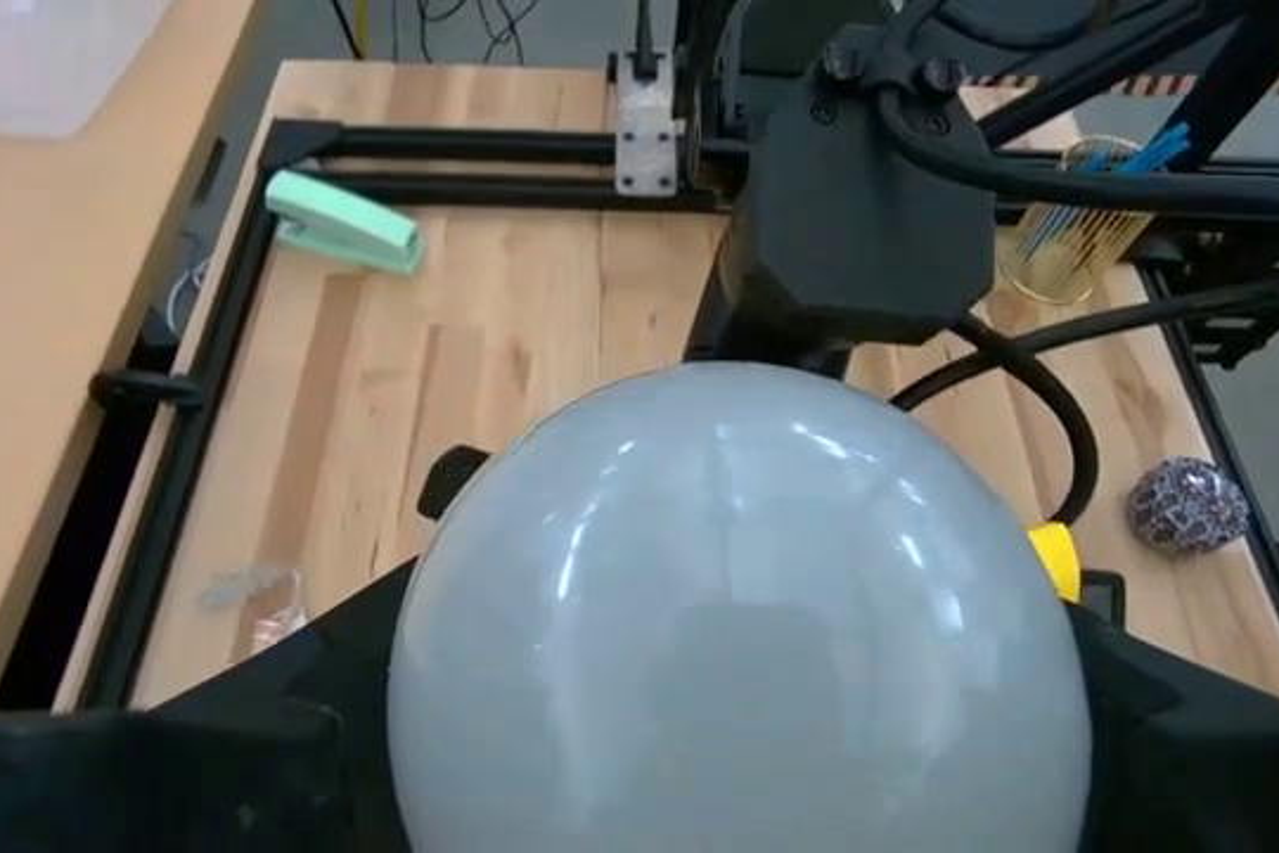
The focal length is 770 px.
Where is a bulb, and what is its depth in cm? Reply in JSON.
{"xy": [737, 650], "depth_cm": 6.4}
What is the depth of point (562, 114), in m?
0.609
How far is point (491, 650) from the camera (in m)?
0.065
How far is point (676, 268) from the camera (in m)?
0.562
